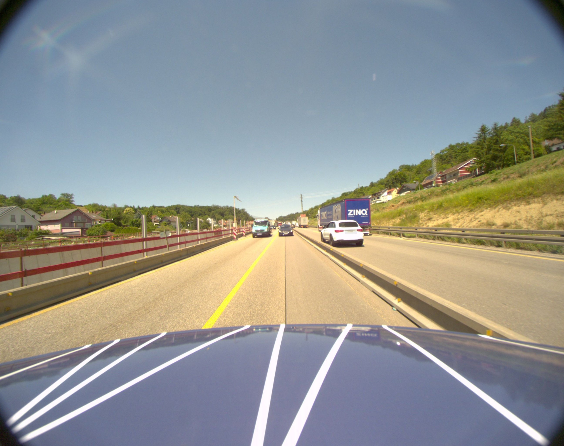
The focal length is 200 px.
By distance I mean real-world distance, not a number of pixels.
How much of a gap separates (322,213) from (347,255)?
884 inches

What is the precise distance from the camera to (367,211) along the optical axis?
1880 cm

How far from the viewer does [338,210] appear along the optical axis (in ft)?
73.7

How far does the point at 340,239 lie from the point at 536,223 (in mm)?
11799

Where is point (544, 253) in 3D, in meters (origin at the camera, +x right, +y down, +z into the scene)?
(10.34, 1.13, 7.83)

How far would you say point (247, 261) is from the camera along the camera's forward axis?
30.0ft

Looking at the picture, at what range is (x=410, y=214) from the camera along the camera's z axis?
25503mm

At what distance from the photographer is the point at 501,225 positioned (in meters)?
13.2

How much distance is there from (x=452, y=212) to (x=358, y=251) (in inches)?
590

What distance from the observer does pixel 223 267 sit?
7.91 m

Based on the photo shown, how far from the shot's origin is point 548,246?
7.38 meters

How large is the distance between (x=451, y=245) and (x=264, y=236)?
18917 mm

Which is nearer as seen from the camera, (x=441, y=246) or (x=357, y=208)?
(x=441, y=246)

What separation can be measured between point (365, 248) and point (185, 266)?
29.5ft

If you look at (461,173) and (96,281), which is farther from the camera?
(461,173)

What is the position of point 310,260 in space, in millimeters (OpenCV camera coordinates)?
(1235, 1561, 8840)

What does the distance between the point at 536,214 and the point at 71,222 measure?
113 metres

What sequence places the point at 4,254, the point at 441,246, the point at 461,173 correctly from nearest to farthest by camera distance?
the point at 441,246 < the point at 4,254 < the point at 461,173

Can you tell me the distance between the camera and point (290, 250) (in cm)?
1210

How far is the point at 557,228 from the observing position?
10.4m

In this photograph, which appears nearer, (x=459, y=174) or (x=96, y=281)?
(x=96, y=281)

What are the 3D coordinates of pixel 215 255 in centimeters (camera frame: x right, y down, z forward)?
(-391, 174, 1149)

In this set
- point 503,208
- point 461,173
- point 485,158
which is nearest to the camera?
point 503,208
